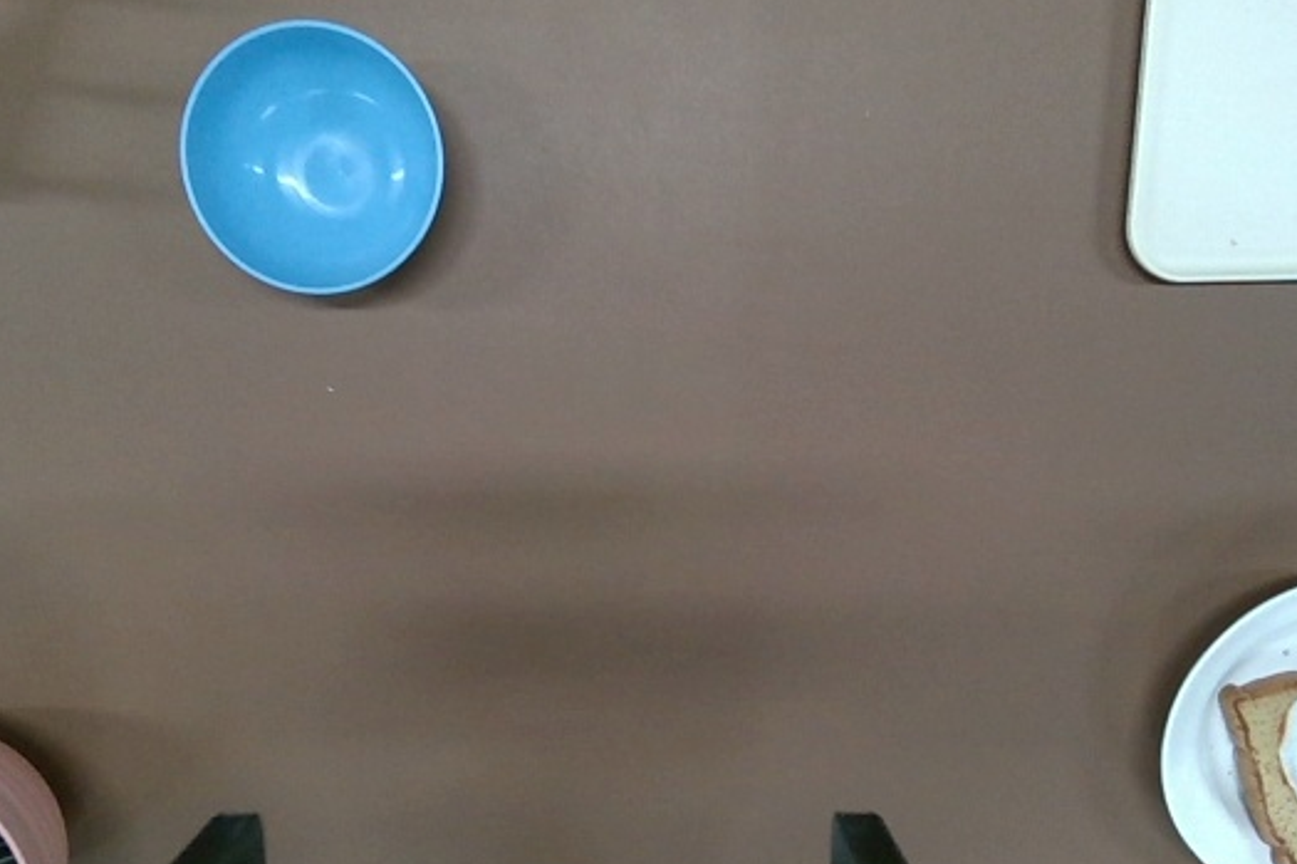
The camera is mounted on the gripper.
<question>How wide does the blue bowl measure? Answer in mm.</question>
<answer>Around 134mm</answer>
